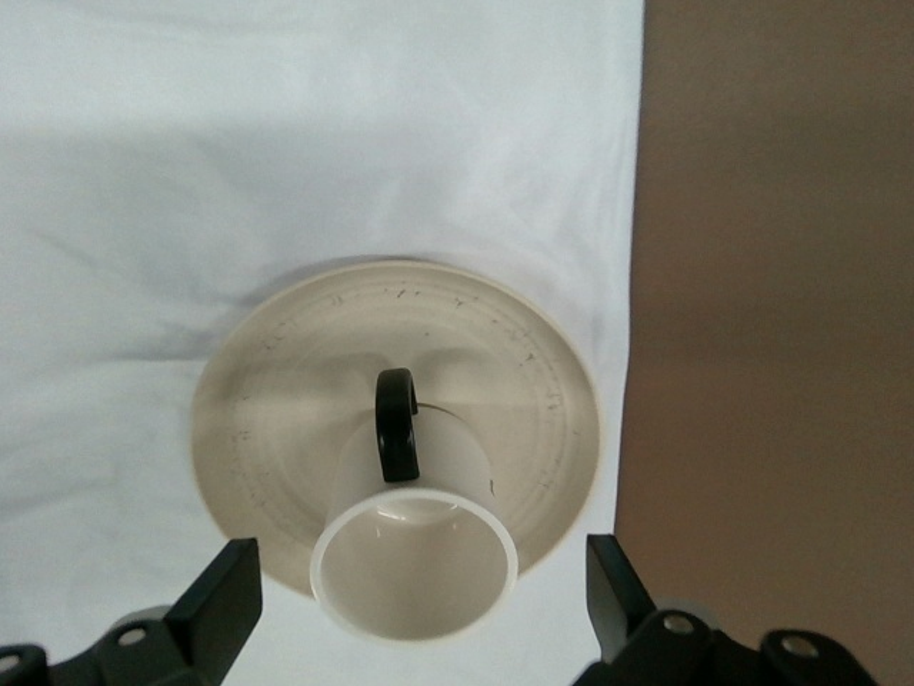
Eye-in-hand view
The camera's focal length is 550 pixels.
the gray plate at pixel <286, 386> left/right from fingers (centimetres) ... 9 left
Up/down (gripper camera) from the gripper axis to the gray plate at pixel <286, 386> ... up
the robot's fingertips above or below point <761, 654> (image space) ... above
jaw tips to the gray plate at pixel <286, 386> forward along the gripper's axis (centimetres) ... 15
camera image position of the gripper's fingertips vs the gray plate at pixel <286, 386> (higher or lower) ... lower
